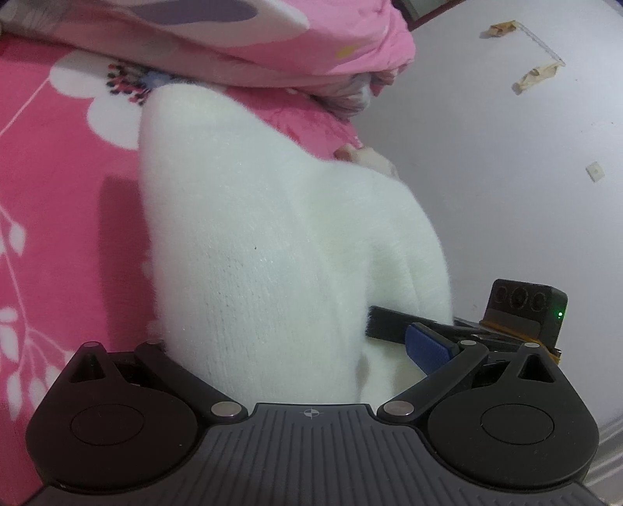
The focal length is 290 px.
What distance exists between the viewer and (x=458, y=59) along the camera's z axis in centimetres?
127.5

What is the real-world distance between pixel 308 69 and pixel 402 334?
42.6cm

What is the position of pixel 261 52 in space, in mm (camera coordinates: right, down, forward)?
(-63, -256, 296)

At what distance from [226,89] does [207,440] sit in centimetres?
41.8

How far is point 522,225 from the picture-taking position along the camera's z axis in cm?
109.8

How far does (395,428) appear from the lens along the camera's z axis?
5.4 centimetres

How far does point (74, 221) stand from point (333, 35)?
378mm

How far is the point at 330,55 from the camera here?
0.388 m

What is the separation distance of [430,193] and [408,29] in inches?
48.65

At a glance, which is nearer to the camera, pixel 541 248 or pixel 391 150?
pixel 541 248

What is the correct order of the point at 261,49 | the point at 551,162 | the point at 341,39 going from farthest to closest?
1. the point at 551,162
2. the point at 341,39
3. the point at 261,49

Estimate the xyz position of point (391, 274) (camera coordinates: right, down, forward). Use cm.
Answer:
(4.4, 1.0, 15.8)

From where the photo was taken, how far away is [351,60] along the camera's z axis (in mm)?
475

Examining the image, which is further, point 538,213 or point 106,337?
point 538,213

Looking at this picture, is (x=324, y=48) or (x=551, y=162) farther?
(x=551, y=162)

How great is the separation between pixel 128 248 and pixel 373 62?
61.6 centimetres

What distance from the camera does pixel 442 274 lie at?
176mm

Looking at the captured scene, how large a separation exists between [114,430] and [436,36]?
2.132 metres

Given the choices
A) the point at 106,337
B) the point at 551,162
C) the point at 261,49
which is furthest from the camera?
the point at 551,162

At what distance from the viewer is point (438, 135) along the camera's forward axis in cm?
136.8

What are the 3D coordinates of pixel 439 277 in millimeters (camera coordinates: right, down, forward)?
(81, 13, 173)

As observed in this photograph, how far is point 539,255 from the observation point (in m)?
1.039

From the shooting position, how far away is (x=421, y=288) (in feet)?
0.540
